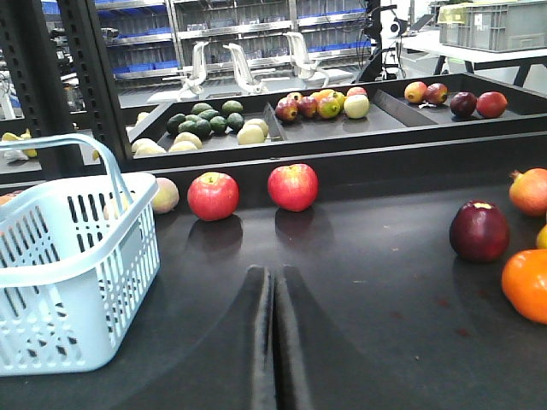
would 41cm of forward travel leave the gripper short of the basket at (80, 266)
no
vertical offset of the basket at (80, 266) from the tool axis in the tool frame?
14.3cm down
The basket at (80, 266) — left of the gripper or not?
yes
